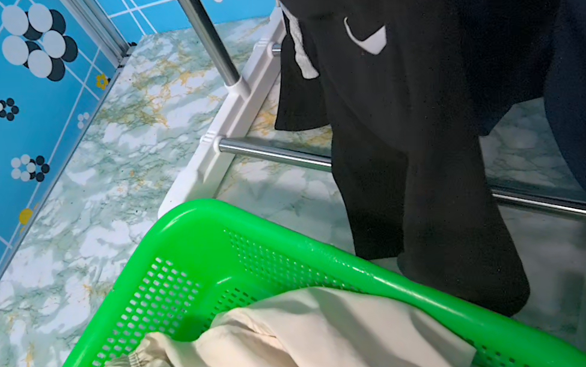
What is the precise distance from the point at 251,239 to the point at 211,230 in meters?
0.05

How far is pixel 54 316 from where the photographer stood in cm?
48.3

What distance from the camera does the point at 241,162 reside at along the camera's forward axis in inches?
20.76

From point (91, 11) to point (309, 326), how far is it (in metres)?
0.73

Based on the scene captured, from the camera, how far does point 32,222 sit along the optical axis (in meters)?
0.63

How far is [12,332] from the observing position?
1.613 feet

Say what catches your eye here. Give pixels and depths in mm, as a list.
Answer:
- beige shorts [336, 354]: 263 mm
- green basket [216, 214]: 369 mm

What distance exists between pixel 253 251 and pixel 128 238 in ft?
0.76

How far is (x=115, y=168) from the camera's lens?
1.961ft

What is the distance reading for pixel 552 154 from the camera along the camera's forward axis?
419 mm

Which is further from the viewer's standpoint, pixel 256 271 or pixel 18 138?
pixel 18 138

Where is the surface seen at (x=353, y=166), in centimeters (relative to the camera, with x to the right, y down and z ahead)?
(4.8, -1.4, 36.3)

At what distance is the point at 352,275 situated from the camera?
30.5 cm

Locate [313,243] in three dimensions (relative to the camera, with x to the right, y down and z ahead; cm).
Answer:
(1.3, 4.4, 32.1)

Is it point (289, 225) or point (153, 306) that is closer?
point (153, 306)

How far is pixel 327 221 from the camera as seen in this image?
0.45 metres

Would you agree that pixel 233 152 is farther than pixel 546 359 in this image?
Yes

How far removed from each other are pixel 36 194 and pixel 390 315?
67.9cm
